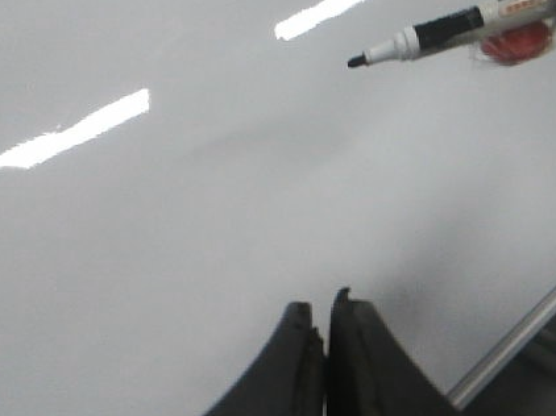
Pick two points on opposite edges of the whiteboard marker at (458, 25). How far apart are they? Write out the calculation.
True size ≈ 1.3 cm
Edge pixels: (454, 13), (464, 43)
Size in pixels = √((464 - 454)² + (43 - 13)²) = 32 px
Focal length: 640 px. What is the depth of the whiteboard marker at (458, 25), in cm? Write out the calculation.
Depth = focal length · true size / size in pixels = 640 · 1.3 / 32 = 26.0 cm
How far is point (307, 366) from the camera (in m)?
0.100
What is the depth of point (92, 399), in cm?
34.6
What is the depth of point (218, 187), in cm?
39.1
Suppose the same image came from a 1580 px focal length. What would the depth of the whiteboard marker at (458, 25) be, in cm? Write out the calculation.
Depth = focal length · true size / size in pixels = 1580 · 1.3 / 32 = 64.2 cm
